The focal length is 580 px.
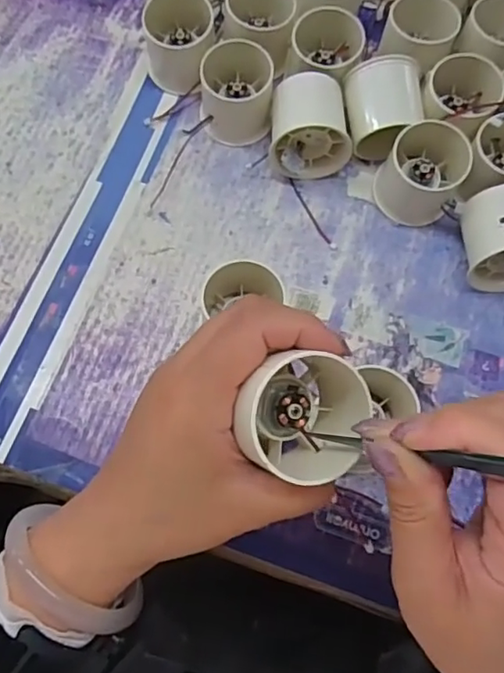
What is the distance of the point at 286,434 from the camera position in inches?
9.81

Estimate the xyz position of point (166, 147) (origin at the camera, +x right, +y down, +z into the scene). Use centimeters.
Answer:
(-6.5, -14.3, 43.6)

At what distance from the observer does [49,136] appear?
0.44 metres

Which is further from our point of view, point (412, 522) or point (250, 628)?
point (250, 628)

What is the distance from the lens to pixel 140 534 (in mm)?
230

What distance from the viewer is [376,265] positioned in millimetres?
409

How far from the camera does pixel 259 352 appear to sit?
22.4 centimetres

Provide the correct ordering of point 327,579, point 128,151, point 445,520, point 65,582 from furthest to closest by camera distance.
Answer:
point 128,151 > point 327,579 > point 65,582 > point 445,520

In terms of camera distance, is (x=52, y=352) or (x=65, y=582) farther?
(x=52, y=352)

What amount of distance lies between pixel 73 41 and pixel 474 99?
322 millimetres

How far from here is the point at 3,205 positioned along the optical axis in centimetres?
42.1

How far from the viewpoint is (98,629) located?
0.25 meters

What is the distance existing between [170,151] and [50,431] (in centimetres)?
22.3

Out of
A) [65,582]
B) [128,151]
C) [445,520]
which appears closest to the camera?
[445,520]

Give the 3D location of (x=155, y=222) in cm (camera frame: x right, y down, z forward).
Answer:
(-7.0, -8.3, 41.8)

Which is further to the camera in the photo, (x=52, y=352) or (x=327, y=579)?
(x=52, y=352)

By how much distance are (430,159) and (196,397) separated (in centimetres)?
27.9

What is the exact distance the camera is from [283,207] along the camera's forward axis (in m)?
0.42

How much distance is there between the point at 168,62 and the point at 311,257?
0.19 m

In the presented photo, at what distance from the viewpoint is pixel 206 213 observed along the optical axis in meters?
0.42

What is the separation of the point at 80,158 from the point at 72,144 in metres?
0.01

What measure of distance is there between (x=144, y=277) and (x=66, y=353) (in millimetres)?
75

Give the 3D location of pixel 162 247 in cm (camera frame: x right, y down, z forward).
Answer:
(-6.4, -6.4, 41.2)
